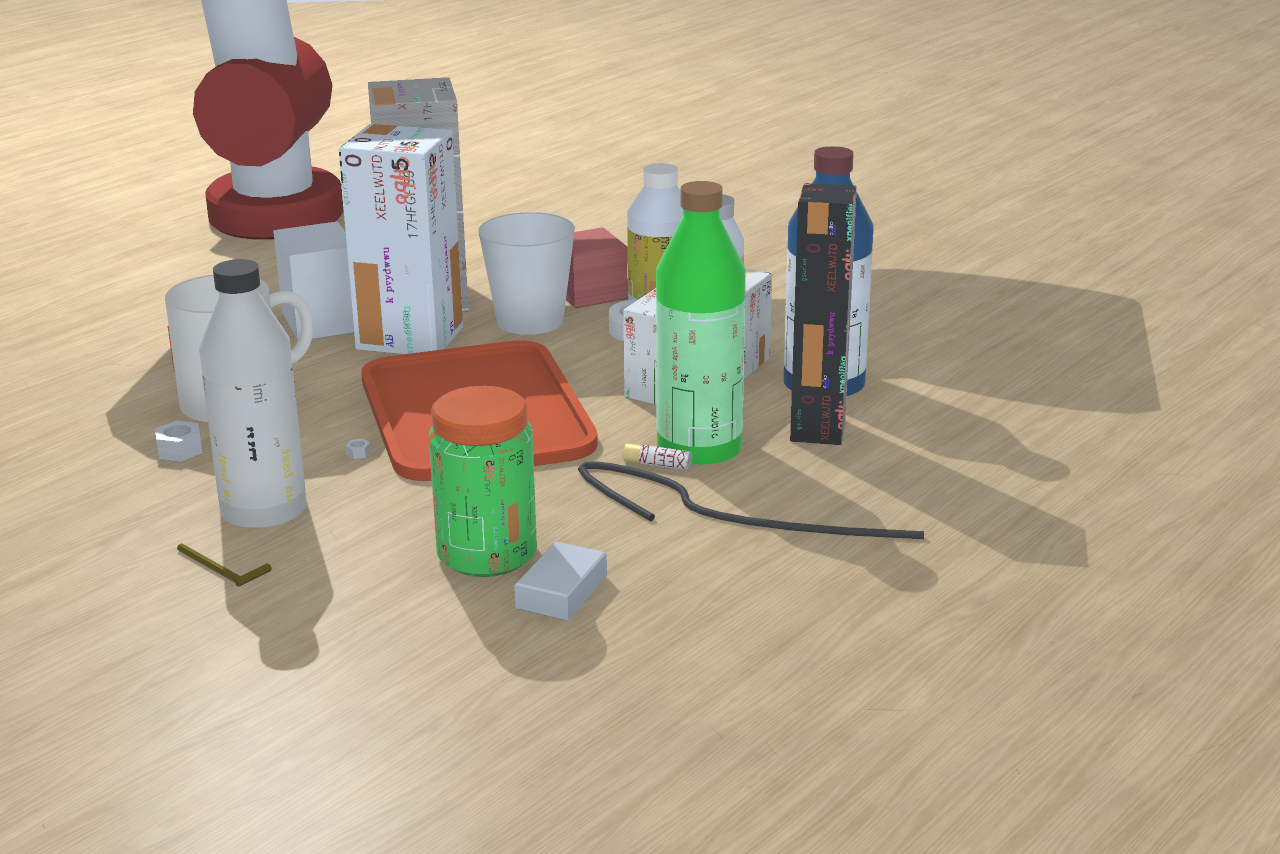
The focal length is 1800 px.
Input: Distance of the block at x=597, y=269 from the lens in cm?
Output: around 160 cm
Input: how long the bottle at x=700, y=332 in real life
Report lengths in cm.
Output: around 21 cm
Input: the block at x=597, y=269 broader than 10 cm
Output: nope
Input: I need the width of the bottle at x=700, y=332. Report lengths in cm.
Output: around 6 cm
